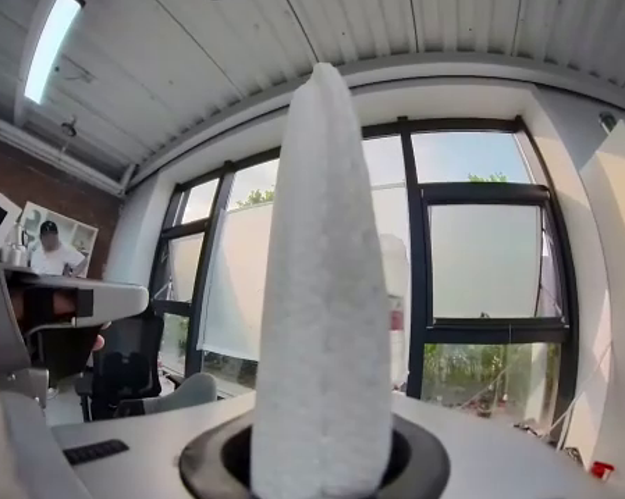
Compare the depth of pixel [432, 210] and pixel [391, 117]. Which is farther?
Out of pixel [432, 210] and pixel [391, 117], the one further from the camera is pixel [391, 117].
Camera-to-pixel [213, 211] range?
From where the picture was taken, pixel [213, 211] is about 1.84 m away.
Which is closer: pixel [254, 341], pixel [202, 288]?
Of pixel [202, 288] and pixel [254, 341], the one nearer the lens is pixel [254, 341].
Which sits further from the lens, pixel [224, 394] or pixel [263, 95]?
For pixel [263, 95] versus pixel [224, 394], the deeper object is pixel [263, 95].
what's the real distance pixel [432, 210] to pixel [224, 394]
In the real scene, pixel [432, 210] and pixel [224, 394] are separated by 1.92 m, point to point.
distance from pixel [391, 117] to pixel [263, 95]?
The estimated distance from pixel [263, 95] to pixel [391, 117] is 1.01 m.
